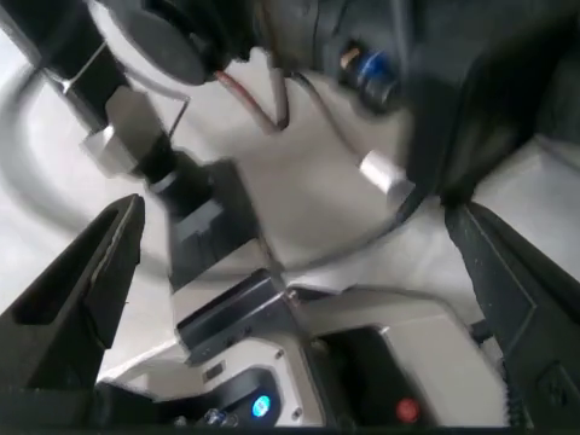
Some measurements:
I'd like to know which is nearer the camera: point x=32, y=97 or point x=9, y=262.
point x=32, y=97
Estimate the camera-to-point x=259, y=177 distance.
approx. 81.1 cm
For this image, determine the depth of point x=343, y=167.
approx. 84.4 cm
